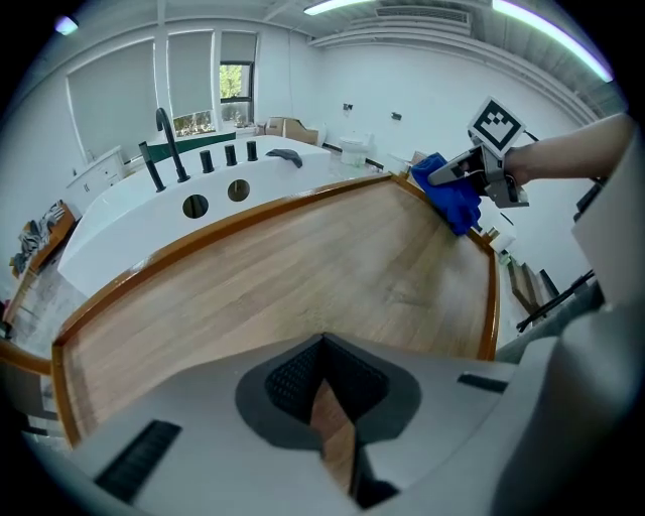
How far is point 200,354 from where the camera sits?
0.272 ft

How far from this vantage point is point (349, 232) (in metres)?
0.18

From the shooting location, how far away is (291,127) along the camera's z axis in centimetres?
210.7

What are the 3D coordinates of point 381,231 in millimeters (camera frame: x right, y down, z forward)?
(81, -38, 195)

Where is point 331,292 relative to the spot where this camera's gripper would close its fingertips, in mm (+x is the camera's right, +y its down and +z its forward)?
(0, -24, 22)

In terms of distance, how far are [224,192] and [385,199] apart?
0.66m

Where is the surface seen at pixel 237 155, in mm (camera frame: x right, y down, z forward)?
(-400, -494, 591)

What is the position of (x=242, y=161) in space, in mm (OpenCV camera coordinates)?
(-353, -437, 570)

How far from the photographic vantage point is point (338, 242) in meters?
0.17

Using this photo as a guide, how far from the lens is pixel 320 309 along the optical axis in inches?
4.79

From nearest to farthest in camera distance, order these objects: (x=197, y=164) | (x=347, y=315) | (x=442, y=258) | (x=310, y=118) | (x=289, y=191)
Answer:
(x=347, y=315) < (x=442, y=258) < (x=197, y=164) < (x=289, y=191) < (x=310, y=118)

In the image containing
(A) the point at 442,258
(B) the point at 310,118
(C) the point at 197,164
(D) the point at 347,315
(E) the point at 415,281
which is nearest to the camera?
(D) the point at 347,315

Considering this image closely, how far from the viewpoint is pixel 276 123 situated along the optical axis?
81.88 inches

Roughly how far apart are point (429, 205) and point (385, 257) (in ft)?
0.76

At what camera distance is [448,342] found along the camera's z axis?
11.7 centimetres

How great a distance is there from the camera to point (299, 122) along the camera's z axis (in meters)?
2.14

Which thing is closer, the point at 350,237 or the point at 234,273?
the point at 234,273

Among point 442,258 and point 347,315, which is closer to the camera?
point 347,315

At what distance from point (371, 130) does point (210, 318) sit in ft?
12.26

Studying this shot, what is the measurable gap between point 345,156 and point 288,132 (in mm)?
1120

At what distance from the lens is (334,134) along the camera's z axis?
9.957 ft

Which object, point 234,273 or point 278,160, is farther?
point 278,160

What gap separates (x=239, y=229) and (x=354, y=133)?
381.0 centimetres

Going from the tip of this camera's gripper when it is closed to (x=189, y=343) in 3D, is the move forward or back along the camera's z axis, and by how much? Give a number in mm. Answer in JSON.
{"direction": "back", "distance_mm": 25}

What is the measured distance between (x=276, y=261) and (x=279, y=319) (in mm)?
55

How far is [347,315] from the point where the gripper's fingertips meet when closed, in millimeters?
19

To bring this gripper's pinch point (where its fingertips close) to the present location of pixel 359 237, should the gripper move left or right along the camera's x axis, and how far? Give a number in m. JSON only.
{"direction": "right", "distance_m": 0.038}
